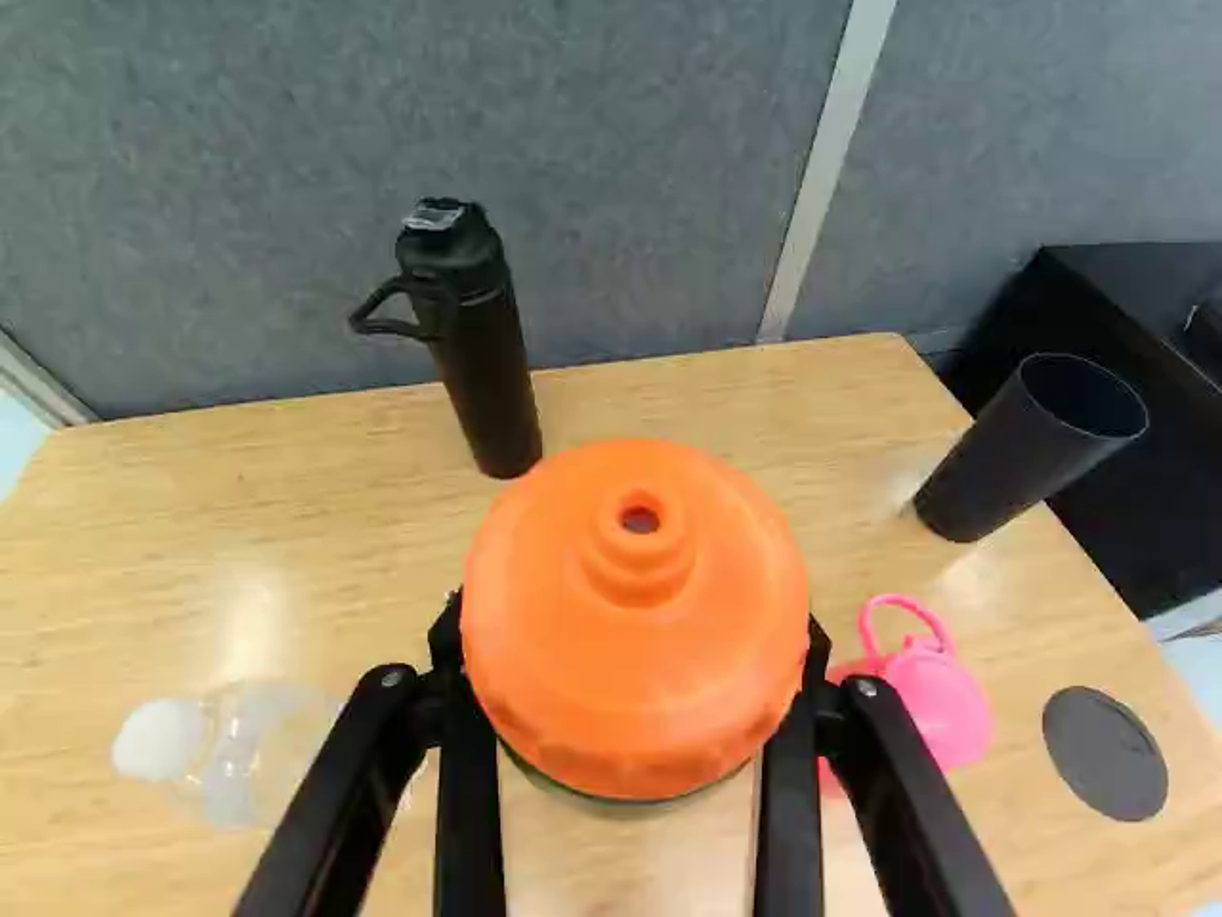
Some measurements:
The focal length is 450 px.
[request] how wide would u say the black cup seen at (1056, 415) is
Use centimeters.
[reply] A gripper closing on the black cup seen at (1056, 415) needs an opening of about 8.6cm.
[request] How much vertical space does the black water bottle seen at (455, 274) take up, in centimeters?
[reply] In this pose, the height of the black water bottle seen at (455, 274) is 25.3cm.
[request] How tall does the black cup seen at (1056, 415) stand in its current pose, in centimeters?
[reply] In this pose, the height of the black cup seen at (1056, 415) is 16.8cm.
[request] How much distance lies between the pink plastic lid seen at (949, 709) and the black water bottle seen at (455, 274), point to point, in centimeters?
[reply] Measured point to point, the pink plastic lid seen at (949, 709) and the black water bottle seen at (455, 274) are 35.4cm apart.
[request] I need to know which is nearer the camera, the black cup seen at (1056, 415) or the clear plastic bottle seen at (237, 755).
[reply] Depth-wise, of the black cup seen at (1056, 415) and the clear plastic bottle seen at (237, 755), the nearer is the clear plastic bottle.
